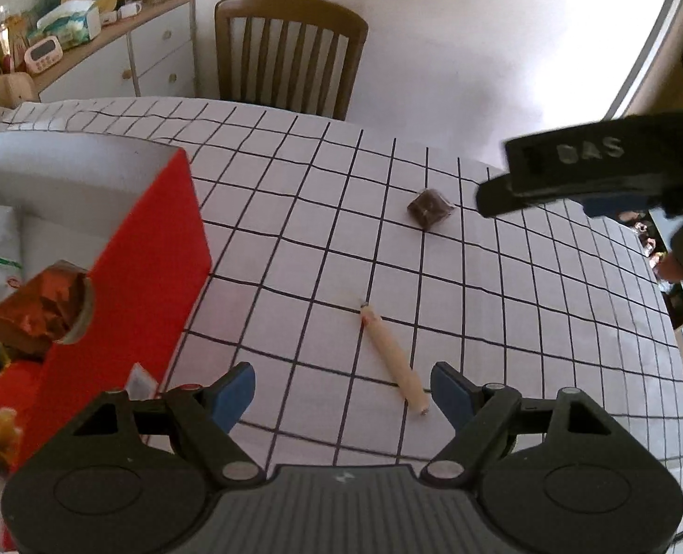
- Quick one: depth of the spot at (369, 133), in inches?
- I'd estimate 14.0 in.
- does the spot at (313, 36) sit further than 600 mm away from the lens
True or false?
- True
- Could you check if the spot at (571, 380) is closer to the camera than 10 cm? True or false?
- False
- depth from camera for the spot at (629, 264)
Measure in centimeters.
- About 32.4 cm.
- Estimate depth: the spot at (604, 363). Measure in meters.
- 0.242 m, roughly.
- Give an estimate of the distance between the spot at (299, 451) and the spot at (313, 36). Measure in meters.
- Looks like 0.897 m.
